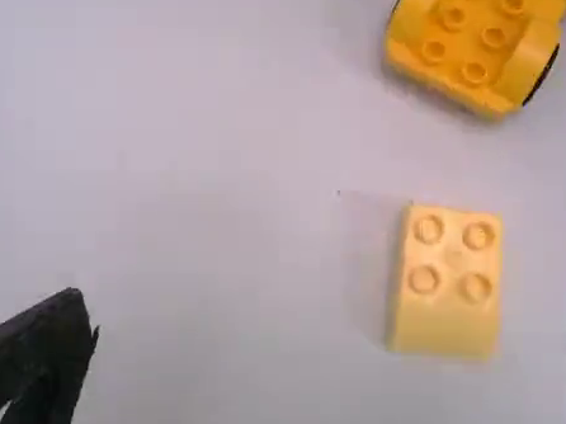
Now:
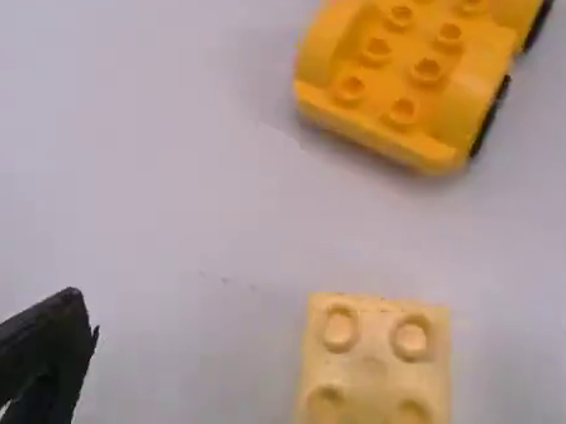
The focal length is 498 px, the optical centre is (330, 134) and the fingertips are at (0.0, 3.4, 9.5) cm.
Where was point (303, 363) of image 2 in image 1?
[405, 252]
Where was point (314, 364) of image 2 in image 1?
[412, 253]
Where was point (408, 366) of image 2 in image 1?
[475, 253]
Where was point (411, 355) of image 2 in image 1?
[478, 246]
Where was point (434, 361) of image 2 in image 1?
[492, 249]
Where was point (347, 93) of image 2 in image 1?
[432, 56]
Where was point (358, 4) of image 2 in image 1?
out of view
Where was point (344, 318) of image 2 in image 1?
[432, 222]
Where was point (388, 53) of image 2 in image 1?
[464, 21]
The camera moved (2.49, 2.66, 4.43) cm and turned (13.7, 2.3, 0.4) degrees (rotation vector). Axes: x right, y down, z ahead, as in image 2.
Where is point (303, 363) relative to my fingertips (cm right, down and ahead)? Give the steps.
In image 1: (405, 252)
Lens distortion: small
With the camera's turn undone = (405, 252) rotated by (-13.7, -2.3, -0.4) degrees = (392, 386)
Parallax in x = 392 - 303 = 89 px
Pixels from centre = 392 - 330 = 62 px
Depth = (focal length · move right - pixels from centre · move ahead) / parallax = (498 · 2.49 - 62 · 4.43) / 89 = (1240.02 - 274.66) / 89 = 965.36 / 89 = 10.8 cm
Right of the camera = (x - centre x) · depth / focal length = (303 - 330) · 10.8 / 498 = -0.6 cm
Down from the camera = (y - centre y) · depth / focal length = (363 - 134) · 10.8 / 498 = 5.0 cm
Offset = (right, down, depth) - fingertips = (-0.6, 5.0, 10.8) - (0.0, 3.4, 9.5) = (-0.6, 1.6, 1.3) cm
Between the fingers? no
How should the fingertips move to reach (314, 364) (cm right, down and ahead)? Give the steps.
In image 1: (412, 253)
Lens distortion: small
With the camera's turn undone = (412, 253) rotated by (-13.7, -2.3, -0.4) degrees = (399, 387)
Parallax in x = 399 - 314 = 85 px
Pixels from centre = 399 - 330 = 69 px
Depth = (focal length · move right - pixels from centre · move ahead) / parallax = (498 · 2.49 - 69 · 4.43) / 85 = (1240.02 - 305.67) / 85 = 934.35 / 85 = 11.0 cm
Right of the camera = (x - centre x) · depth / focal length = (314 - 330) · 11.0 / 498 = -0.4 cm
Down from the camera = (y - centre y) · depth / focal length = (364 - 134) · 11.0 / 498 = 5.1 cm
Offset = (right, down, depth) - fingertips = (-0.4, 5.1, 11.0) - (0.0, 3.4, 9.5) = (-0.4, 1.7, 1.5) cm
Between the fingers? no
